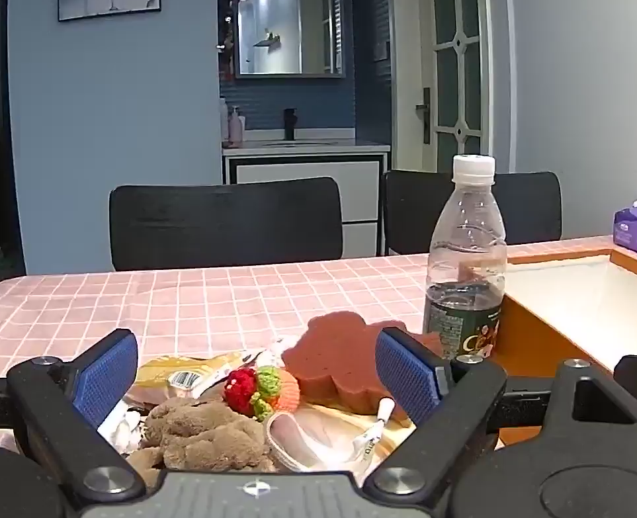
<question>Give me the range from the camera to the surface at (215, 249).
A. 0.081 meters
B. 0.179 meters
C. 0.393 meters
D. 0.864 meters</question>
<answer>D.</answer>
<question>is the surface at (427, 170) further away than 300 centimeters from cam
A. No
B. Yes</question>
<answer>A.</answer>
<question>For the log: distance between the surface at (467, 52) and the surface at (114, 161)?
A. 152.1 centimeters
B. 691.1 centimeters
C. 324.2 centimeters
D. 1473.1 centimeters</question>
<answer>A.</answer>
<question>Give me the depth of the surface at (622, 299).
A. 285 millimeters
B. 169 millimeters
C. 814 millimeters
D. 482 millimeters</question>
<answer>D.</answer>
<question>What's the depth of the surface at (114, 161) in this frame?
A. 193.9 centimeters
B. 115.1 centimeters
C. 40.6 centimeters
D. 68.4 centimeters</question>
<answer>A.</answer>
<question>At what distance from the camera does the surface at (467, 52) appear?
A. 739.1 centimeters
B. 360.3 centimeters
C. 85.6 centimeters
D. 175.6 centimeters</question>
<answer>D.</answer>
